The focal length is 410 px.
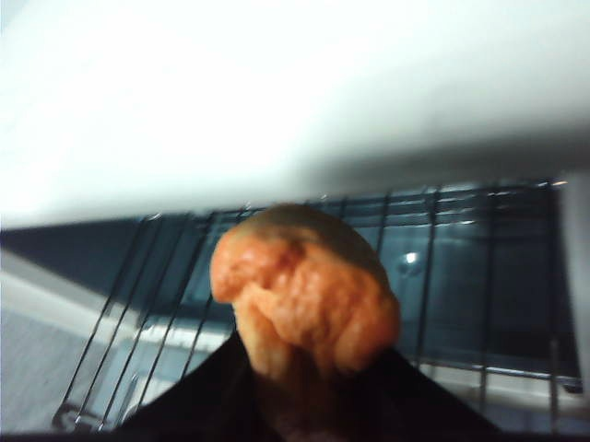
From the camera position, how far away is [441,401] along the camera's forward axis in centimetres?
7.3

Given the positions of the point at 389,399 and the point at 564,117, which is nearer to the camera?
the point at 564,117

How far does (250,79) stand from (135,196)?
0.030 m

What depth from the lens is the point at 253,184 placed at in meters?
0.067

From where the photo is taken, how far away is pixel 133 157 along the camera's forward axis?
0.252ft

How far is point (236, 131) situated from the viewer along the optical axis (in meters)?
0.067

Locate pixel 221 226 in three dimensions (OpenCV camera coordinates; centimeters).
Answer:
(-6.5, 0.5, 33.2)

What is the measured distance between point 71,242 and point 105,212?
0.675 ft

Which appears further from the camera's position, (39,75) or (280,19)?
(39,75)

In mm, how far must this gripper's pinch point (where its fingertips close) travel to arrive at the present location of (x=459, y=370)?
99

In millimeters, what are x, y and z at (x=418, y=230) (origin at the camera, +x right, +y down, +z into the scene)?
(70, 7, 249)

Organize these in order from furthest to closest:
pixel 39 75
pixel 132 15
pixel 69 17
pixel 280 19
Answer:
pixel 69 17 → pixel 39 75 → pixel 132 15 → pixel 280 19

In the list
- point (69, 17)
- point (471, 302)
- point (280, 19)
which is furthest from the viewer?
point (471, 302)

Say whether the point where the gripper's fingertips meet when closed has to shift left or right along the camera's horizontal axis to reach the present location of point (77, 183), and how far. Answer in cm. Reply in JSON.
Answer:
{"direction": "left", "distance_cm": 4.6}

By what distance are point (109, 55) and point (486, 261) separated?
19.2cm

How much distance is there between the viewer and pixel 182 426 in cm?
6.8

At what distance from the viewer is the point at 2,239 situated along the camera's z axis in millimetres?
225

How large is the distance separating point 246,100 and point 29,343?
1.602 feet

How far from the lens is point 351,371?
0.260 feet

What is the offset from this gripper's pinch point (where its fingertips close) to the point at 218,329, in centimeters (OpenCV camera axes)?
(-5.3, 3.8, 13.5)

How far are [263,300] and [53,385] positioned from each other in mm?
395

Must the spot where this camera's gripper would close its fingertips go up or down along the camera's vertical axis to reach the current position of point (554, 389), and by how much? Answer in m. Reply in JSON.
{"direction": "down", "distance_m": 0.037}

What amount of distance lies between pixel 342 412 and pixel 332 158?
52mm

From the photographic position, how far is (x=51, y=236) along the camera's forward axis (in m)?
0.247

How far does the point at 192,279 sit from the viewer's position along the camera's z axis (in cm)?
32.0

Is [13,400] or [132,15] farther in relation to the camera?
[13,400]

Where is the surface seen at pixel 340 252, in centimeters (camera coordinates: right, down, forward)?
(0.7, 0.6, 8.1)
